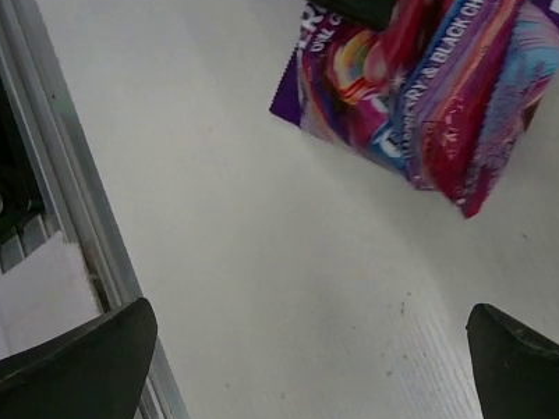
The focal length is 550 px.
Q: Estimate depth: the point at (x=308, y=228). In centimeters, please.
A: 30
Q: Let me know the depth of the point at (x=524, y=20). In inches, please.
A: 7
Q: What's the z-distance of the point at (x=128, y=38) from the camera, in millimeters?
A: 380
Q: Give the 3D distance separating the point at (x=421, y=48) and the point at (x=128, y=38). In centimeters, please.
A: 24
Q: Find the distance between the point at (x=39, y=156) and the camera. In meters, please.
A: 0.42
